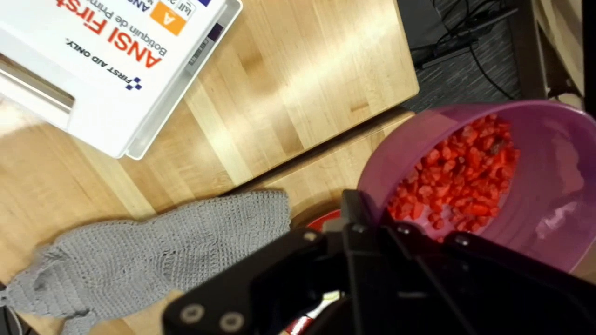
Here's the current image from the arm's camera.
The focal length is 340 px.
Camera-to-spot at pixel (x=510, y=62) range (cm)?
~150.3 cm
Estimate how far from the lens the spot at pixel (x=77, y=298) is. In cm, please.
~45.4 cm
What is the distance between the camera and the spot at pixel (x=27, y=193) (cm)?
~39.9 cm
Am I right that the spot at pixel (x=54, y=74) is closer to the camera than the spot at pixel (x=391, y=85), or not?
Yes
